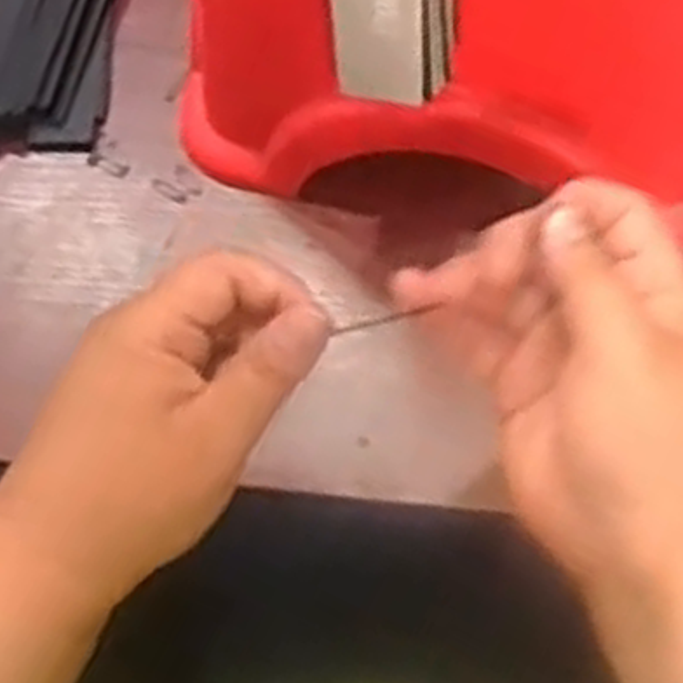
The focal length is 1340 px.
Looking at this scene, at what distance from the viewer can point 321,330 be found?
1.421 ft

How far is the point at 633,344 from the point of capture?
1.252 feet

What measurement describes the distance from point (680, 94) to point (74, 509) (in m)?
0.30

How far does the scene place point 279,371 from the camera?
430 millimetres

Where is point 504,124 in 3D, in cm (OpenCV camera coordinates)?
(6.7, -9.0, 55.0)

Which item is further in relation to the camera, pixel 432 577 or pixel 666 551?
pixel 432 577

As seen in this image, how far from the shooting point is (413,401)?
0.56 metres

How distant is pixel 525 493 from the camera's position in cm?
42.6

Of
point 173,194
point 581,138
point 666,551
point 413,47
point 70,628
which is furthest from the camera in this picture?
point 173,194

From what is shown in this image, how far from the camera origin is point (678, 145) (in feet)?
1.86

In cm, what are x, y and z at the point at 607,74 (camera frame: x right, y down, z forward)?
(10.9, -11.0, 54.3)

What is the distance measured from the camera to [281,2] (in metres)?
0.54

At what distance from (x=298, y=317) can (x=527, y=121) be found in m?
0.17

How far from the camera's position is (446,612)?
889mm

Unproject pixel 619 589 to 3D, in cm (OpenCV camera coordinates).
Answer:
(8.2, 7.3, 39.6)

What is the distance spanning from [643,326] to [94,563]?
0.591ft

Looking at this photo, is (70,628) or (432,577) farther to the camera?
(432,577)

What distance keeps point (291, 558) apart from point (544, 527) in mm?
500

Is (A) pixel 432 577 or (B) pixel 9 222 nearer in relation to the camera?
(B) pixel 9 222

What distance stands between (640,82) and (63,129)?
0.27 m

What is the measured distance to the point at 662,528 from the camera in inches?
15.03

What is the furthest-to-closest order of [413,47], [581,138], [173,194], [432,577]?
[432,577], [173,194], [581,138], [413,47]

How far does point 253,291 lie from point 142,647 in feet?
1.72
